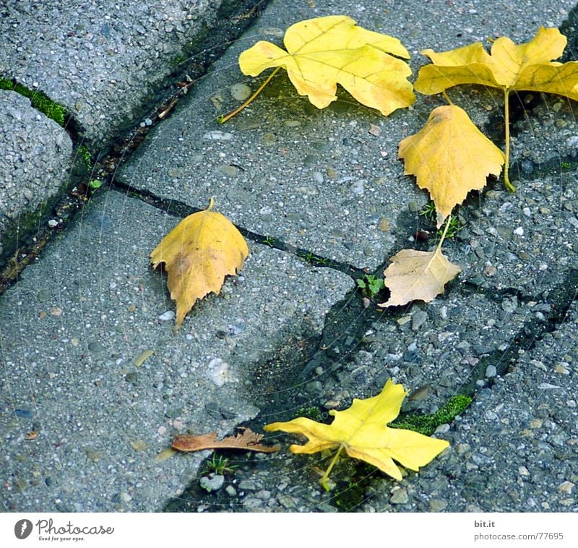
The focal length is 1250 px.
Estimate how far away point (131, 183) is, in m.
0.532
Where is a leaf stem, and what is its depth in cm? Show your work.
Location: (507, 141)
Endpoints: (506, 87), (509, 191)
Span in the image = √((509 − 506)² + (191 − 87)²) = 104 px
Actual span ≈ 4.4 cm
Depth = focal length × actual span / span in the image = 1250 × 4.4 / 104 = 52.9 cm
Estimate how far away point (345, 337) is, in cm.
48.3
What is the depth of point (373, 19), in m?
0.594
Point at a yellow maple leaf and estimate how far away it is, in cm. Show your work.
Location: (366, 434)
Endpoints: (265, 426), (449, 443)
Span in the image = √((449 − 265)² + (443 − 426)²) = 185 px
Actual span ≈ 6.5 cm
Depth = focal length × actual span / span in the image = 1250 × 6.5 / 185 = 43.9 cm
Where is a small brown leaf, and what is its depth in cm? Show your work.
Location: (199, 257)
Endpoints: (176, 324), (224, 216)
Span in the image = √((224 − 176)² + (324 − 216)²) = 118 px
Actual span ≈ 4.7 cm
Depth = focal length × actual span / span in the image = 1250 × 4.7 / 118 = 49.8 cm
